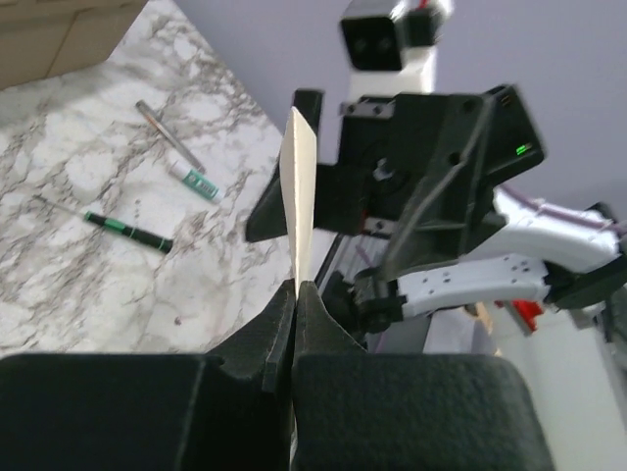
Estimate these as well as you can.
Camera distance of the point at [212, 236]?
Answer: 53.9 cm
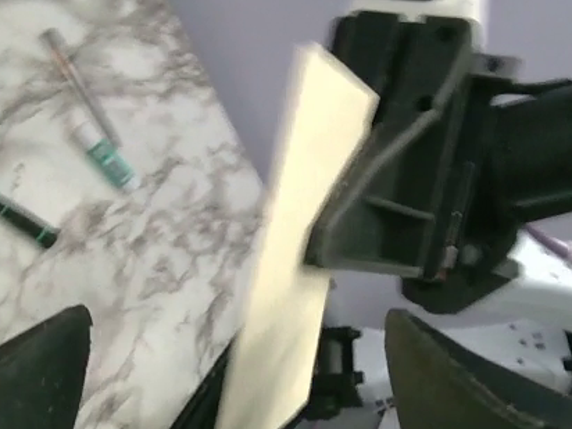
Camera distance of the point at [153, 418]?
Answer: 49.2 cm
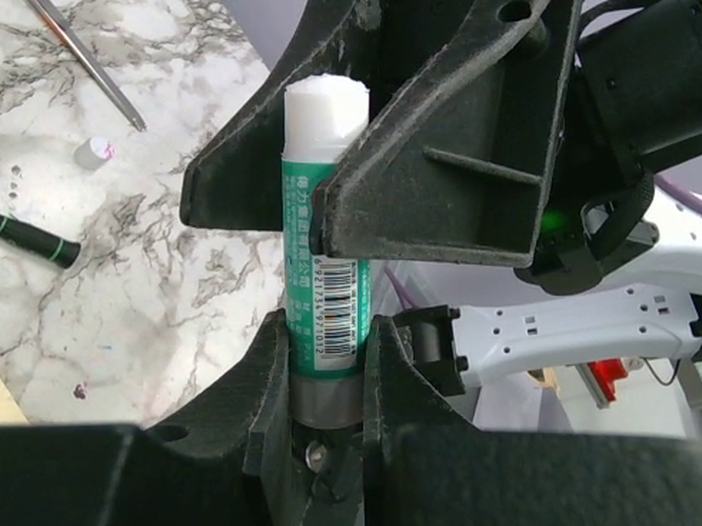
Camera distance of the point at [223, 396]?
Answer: 9.0 cm
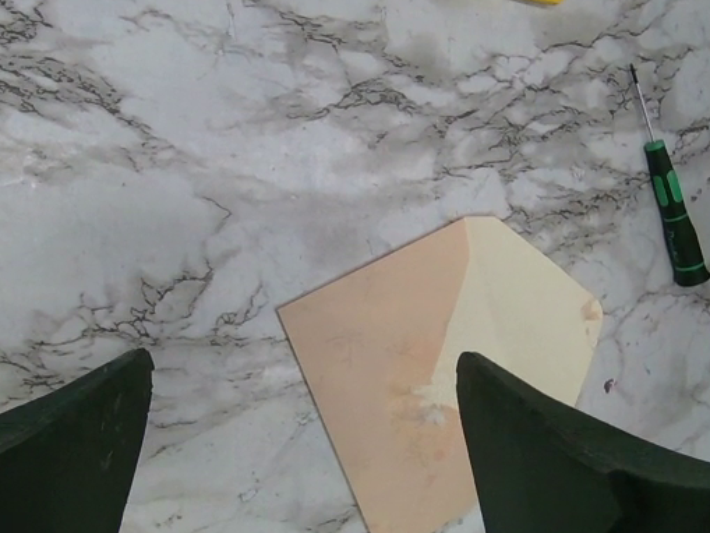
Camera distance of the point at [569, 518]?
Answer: 8.0 cm
